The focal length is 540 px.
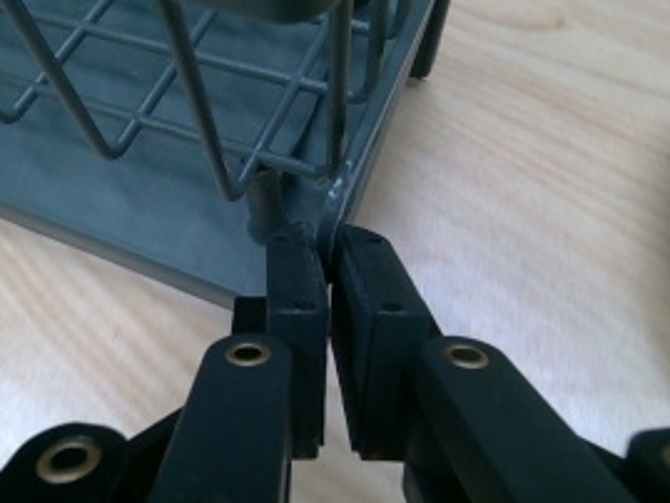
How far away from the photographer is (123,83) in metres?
0.159

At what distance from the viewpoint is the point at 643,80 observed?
0.174 metres

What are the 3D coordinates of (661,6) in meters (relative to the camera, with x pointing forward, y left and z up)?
(0.188, -0.106, 0.080)

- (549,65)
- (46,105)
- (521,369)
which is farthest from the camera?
(549,65)

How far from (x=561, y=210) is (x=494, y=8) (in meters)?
0.079

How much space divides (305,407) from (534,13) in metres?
0.165

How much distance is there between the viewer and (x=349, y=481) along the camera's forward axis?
121 millimetres

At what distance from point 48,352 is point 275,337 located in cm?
8.9

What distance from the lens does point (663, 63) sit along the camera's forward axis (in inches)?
6.96

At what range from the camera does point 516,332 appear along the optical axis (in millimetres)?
137

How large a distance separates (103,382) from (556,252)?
12.0 centimetres

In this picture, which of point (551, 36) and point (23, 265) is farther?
point (551, 36)

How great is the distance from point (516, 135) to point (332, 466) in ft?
0.350

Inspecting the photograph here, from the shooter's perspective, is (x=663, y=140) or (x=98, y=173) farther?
(x=663, y=140)

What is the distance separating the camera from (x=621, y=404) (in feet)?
0.427

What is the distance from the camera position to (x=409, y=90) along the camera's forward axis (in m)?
0.171

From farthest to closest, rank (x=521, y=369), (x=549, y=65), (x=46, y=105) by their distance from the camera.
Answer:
(x=549, y=65)
(x=46, y=105)
(x=521, y=369)

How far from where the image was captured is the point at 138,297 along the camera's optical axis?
0.139 m

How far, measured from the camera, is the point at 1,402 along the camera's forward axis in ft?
0.414

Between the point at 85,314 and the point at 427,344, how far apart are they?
0.329 ft

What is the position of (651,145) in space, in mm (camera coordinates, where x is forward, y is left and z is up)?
(163, -89, 30)

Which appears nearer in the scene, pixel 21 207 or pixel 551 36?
pixel 21 207

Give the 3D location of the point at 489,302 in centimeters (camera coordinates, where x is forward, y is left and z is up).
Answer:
(14.1, -3.8, -1.3)
